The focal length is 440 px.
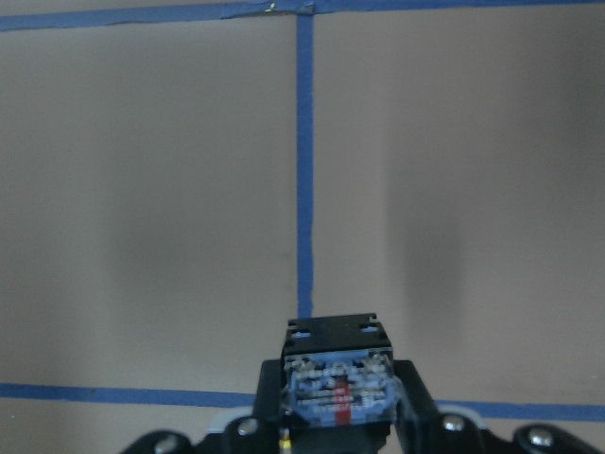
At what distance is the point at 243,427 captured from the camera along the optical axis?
0.365 ft

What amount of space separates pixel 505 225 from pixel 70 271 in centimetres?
26.7

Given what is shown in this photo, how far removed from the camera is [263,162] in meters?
0.262

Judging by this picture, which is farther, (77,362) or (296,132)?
(77,362)

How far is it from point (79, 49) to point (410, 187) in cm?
21.7

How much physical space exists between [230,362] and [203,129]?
144mm

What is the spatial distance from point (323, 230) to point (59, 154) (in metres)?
0.172

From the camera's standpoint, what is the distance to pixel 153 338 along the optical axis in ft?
0.907

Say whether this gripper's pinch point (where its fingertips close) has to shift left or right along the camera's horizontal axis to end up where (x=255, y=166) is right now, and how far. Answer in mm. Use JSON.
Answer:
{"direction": "left", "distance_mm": 41}

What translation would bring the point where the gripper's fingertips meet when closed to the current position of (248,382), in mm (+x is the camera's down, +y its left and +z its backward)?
(38, 47, -112)

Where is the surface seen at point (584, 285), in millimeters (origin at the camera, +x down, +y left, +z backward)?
(32, -160, -249)

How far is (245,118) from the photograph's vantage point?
261mm

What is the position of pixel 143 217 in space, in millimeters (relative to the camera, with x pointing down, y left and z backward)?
(-7, 99, -272)

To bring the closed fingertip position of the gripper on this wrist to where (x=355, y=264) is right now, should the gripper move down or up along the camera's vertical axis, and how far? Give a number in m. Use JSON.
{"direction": "up", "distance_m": 0.036}

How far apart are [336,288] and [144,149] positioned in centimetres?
14.4

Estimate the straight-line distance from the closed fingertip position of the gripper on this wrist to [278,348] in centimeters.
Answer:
11.3

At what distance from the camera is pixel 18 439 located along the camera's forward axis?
29.2 cm

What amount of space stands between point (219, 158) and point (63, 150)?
0.100m

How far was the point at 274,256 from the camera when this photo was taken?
265mm

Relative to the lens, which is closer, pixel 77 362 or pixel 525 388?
pixel 525 388

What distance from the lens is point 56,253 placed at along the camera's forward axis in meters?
0.279

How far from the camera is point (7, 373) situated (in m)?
0.289

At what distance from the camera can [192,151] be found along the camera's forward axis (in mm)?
266

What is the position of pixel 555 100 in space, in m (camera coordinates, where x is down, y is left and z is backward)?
(-0.071, -0.140, -0.243)

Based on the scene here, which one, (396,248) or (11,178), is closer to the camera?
(396,248)
